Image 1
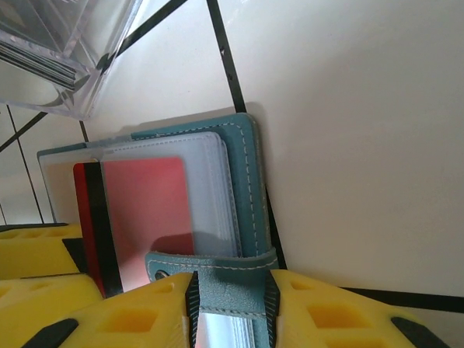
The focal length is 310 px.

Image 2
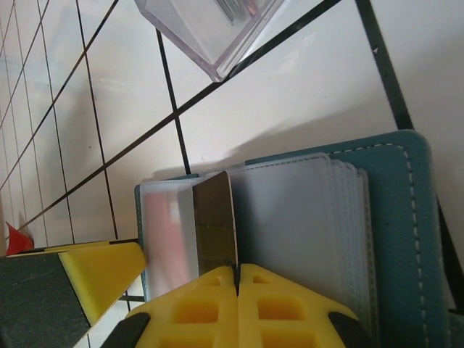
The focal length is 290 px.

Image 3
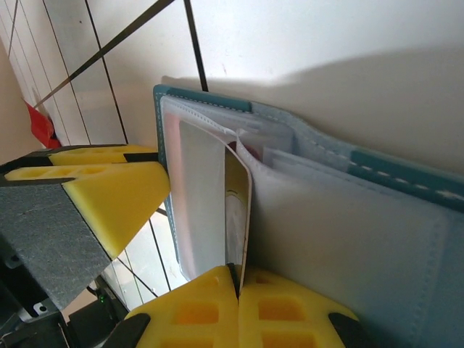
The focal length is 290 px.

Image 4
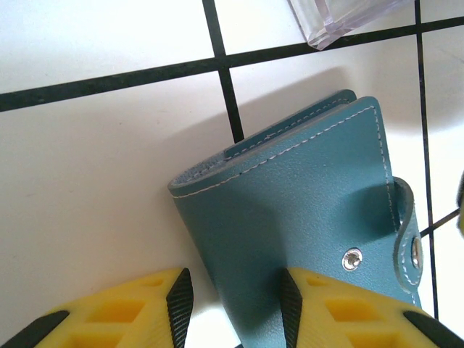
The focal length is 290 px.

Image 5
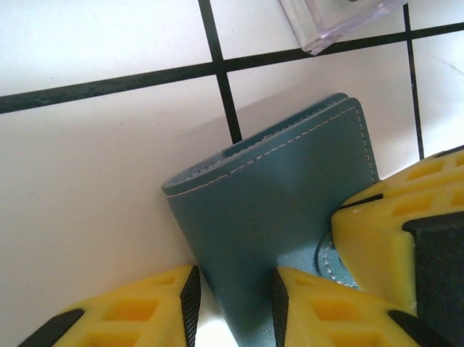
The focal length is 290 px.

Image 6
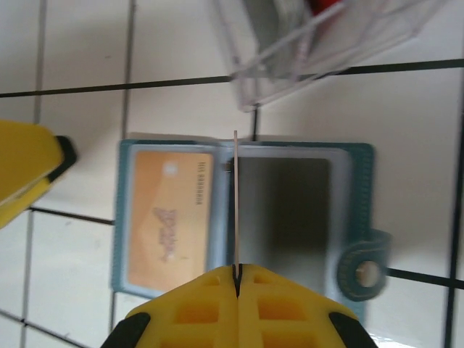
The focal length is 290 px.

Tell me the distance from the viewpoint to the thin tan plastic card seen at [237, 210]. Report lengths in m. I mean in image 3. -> 0.09
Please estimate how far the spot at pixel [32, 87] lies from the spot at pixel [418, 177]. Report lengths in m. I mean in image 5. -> 0.11
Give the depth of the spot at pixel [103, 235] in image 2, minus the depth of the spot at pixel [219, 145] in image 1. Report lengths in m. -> 0.14
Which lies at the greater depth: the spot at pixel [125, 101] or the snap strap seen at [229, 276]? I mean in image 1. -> spot at pixel [125, 101]
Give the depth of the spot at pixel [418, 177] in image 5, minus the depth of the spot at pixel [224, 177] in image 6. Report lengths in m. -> -0.07
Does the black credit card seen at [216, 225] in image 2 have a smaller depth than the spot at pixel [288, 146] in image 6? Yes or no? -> yes
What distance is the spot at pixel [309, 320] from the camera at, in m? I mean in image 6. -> 0.06
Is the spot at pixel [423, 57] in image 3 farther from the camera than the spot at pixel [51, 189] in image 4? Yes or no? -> no
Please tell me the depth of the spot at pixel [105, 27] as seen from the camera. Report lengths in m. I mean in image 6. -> 0.22
